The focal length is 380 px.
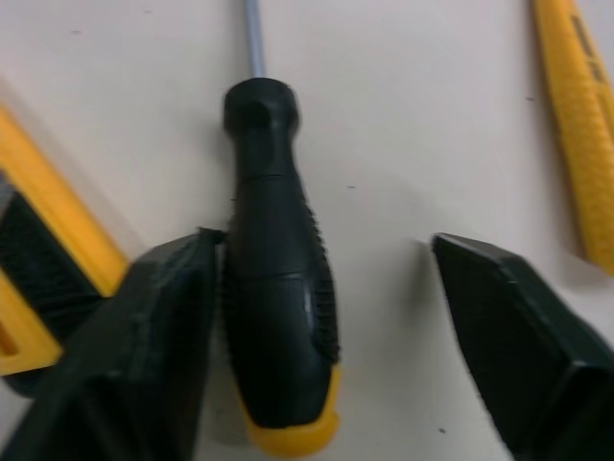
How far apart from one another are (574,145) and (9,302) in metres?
0.155

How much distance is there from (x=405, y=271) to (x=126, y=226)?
0.245 ft

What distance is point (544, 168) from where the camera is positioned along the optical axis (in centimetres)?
11.3

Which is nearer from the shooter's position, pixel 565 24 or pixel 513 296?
pixel 513 296

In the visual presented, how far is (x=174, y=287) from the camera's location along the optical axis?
6.6 cm

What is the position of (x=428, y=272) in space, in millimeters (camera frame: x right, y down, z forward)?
(33, 12, 102)

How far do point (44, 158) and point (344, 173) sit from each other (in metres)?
0.081

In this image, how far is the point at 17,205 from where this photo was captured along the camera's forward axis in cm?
9.0

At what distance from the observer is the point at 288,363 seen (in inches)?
2.90

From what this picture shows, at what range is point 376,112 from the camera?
0.110 m

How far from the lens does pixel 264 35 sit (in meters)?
0.114

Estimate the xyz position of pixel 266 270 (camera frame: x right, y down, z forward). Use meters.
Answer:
(-0.009, 0.009, 0.079)

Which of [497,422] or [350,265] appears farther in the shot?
[350,265]

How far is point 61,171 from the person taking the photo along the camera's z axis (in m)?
0.102

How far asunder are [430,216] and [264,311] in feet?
0.183

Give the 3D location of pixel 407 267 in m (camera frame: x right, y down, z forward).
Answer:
(0.027, 0.010, 0.101)

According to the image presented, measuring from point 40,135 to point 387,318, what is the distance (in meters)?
0.107

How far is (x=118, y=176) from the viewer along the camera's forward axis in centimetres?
10.2

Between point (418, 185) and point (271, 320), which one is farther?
point (418, 185)

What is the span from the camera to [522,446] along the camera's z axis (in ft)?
0.214
